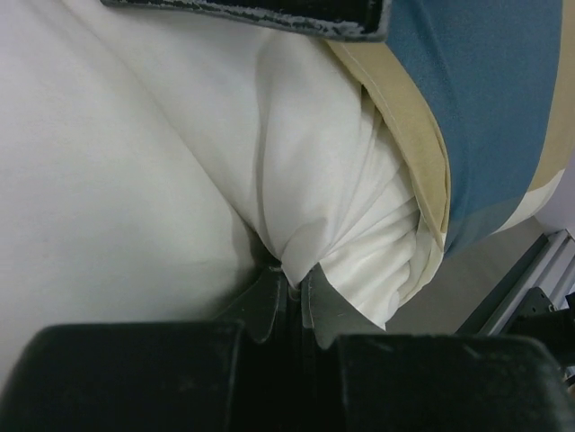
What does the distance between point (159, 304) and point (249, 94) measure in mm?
76

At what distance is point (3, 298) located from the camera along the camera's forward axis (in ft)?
0.33

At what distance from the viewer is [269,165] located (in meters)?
0.12

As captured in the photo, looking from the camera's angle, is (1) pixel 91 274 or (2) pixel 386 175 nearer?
(1) pixel 91 274

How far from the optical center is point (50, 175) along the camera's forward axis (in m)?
0.10

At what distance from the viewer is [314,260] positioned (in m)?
0.12

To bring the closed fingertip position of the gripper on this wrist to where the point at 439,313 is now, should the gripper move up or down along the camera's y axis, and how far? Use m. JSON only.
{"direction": "down", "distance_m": 0.094}

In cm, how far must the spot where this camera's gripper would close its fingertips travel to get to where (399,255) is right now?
5.9

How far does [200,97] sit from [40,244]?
0.213 feet

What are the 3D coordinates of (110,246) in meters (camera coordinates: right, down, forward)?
(-0.057, 0.009, 0.109)

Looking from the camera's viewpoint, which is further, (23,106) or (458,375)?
(23,106)

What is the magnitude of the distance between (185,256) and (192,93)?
0.05 metres

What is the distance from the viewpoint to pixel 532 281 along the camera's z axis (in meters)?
0.52

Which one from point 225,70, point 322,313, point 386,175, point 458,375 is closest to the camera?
point 458,375

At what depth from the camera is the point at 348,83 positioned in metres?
0.13

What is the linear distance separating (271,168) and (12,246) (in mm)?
80

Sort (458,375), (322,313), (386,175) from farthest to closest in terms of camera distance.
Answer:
1. (386,175)
2. (322,313)
3. (458,375)

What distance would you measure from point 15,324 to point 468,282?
477 millimetres

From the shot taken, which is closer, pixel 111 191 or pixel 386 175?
pixel 111 191

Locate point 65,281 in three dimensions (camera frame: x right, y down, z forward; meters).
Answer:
(-0.069, 0.020, 0.106)

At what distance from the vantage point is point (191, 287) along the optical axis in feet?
0.40

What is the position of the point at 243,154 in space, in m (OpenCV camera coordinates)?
(-0.017, -0.021, 0.121)

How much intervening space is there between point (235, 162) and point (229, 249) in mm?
32

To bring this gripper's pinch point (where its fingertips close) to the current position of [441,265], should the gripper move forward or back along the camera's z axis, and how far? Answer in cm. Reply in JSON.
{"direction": "forward", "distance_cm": 29.7}

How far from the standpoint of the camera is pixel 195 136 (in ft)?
0.38

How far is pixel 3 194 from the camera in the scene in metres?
0.10

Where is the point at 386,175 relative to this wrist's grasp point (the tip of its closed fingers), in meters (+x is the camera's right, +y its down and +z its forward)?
(0.041, -0.037, 0.005)
